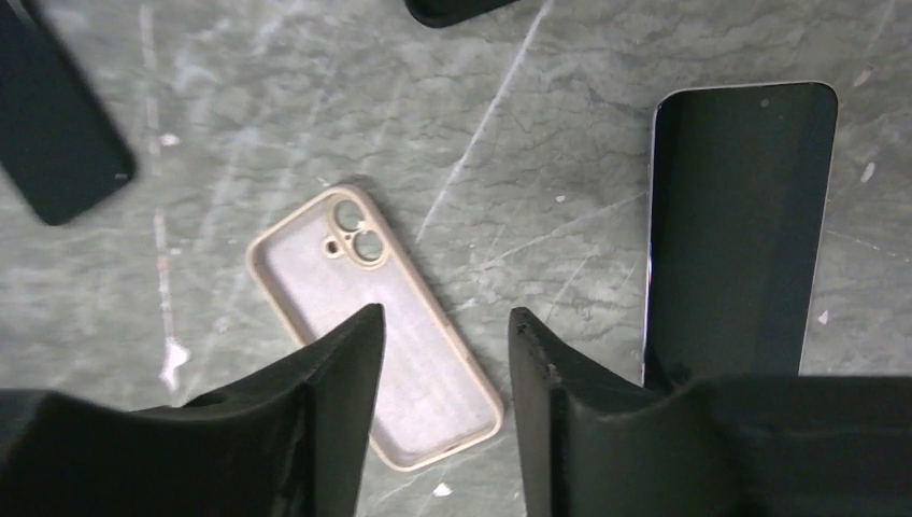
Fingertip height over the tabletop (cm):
8.7
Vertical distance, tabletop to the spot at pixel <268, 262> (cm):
0.0
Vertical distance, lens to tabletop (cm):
22.3
